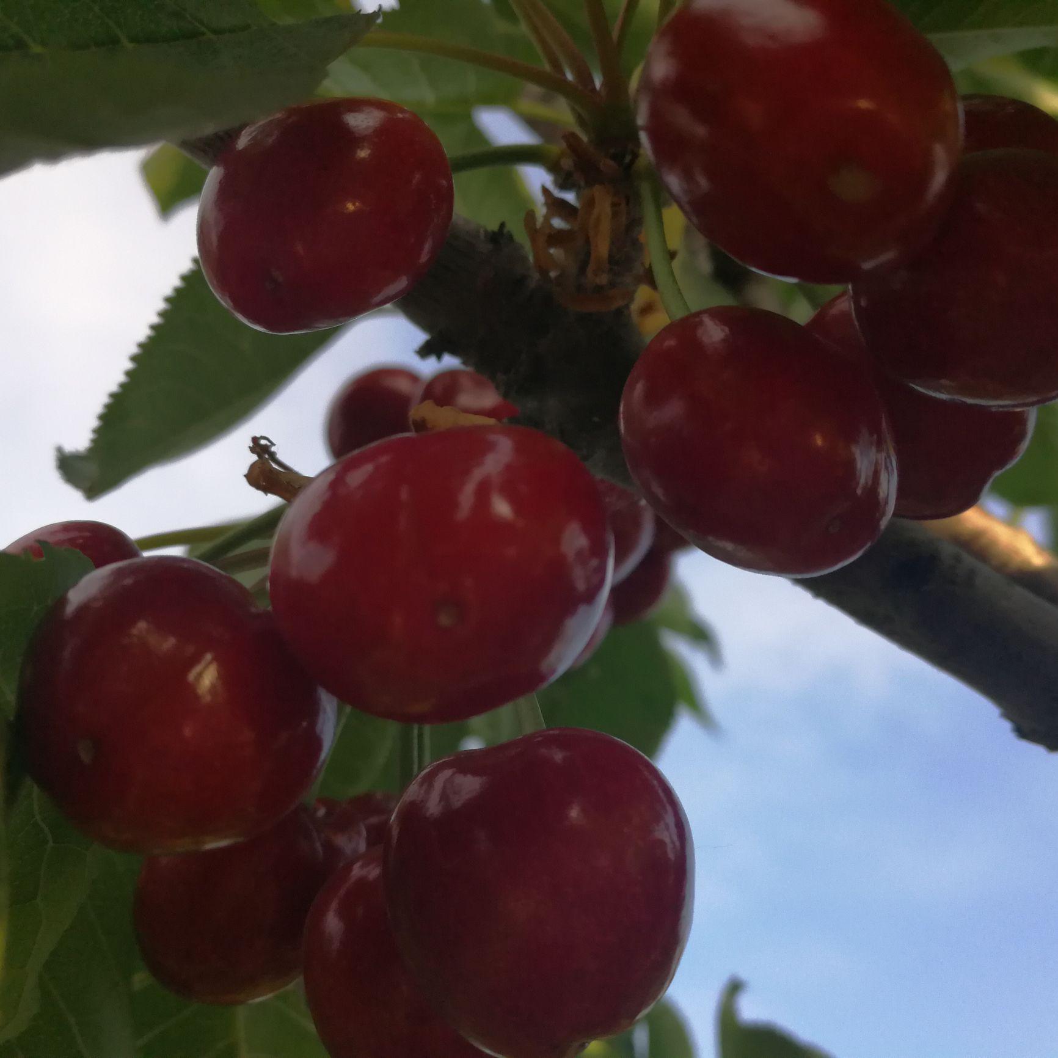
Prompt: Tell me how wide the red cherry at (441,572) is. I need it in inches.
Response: 0.9 in

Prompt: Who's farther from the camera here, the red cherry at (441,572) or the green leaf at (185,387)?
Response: the green leaf

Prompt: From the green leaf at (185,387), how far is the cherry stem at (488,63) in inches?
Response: 2.3 in

